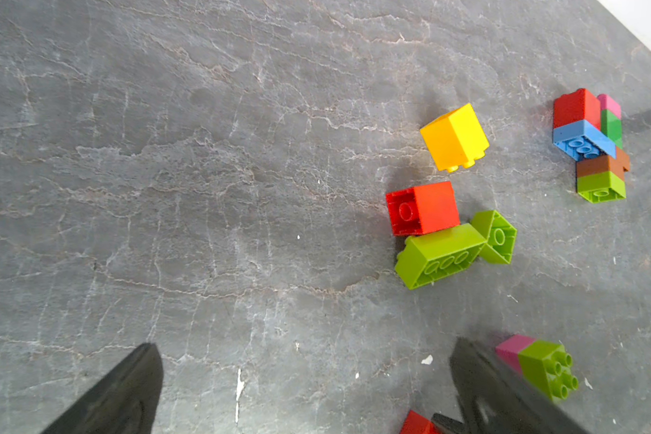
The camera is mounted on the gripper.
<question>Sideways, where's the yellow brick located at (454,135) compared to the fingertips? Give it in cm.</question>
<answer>Right by 12.2 cm</answer>
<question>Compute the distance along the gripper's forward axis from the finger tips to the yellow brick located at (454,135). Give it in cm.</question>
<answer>18.1 cm</answer>
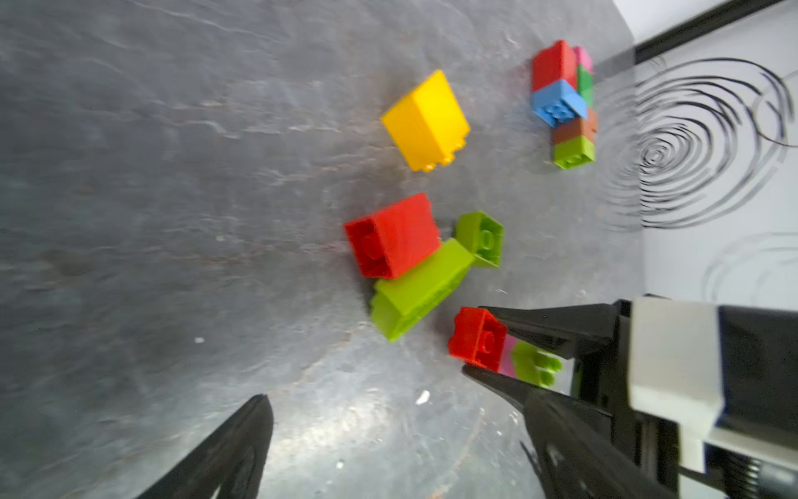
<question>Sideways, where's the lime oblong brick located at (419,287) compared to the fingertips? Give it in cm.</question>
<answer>Right by 1.2 cm</answer>
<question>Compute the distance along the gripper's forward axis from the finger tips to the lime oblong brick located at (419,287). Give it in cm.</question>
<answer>6.3 cm</answer>
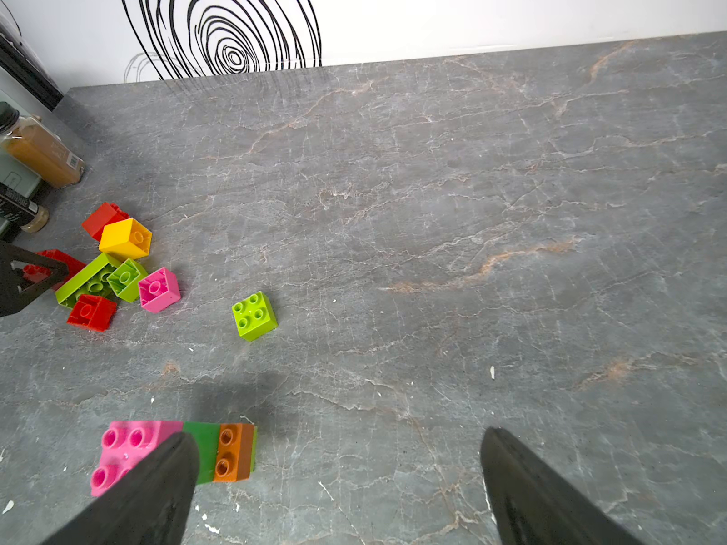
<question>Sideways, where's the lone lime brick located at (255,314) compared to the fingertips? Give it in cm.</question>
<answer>Left by 7.9 cm</answer>
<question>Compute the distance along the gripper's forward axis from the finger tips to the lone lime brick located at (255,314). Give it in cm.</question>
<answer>17.0 cm</answer>
